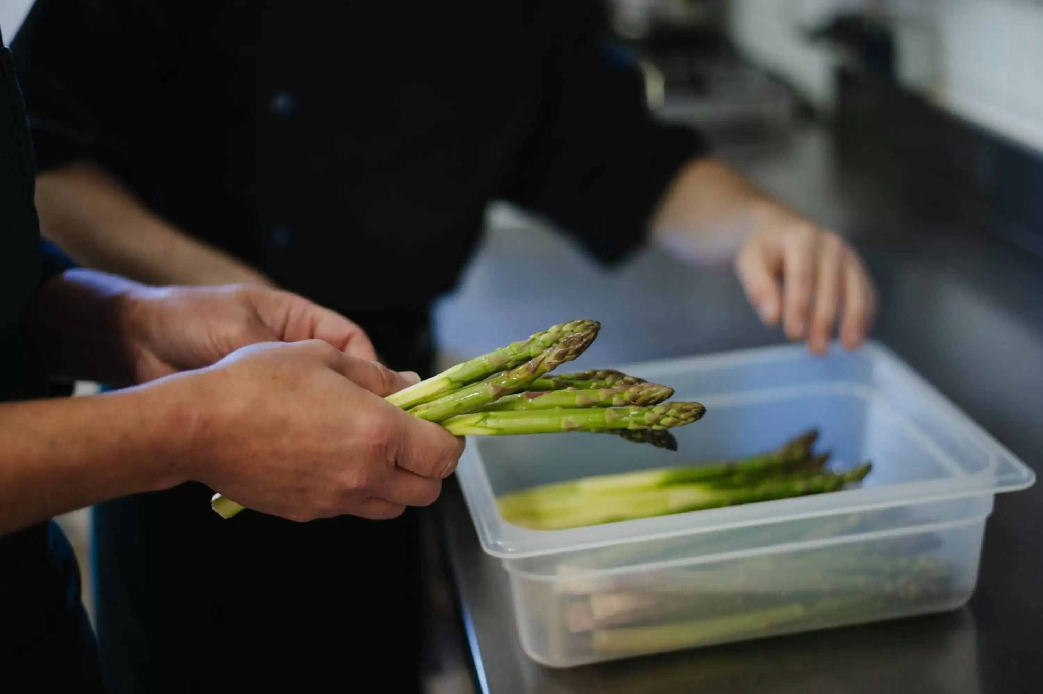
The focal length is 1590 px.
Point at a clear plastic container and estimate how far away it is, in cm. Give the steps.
Pixel: (754, 541)
Edge pixels: (491, 553), (1029, 470)
Apparent span = √((1029 − 491)² + (553 − 470)²) = 544 px
True span ≈ 26.6 cm
Distance from the camera = focal length × true span / apparent span = 1590 × 26.6 / 544 = 77.7 cm
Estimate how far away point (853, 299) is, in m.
0.948
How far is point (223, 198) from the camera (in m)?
1.029
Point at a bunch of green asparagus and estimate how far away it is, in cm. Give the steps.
Pixel: (537, 396)
Edge pixels: (212, 500), (704, 408)
Apparent span = √((704 − 212)² + (500 − 408)²) = 501 px
True span ≈ 24.4 cm
Distance from the camera = focal length × true span / apparent span = 1590 × 24.4 / 501 = 77.4 cm
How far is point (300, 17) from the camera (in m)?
0.999
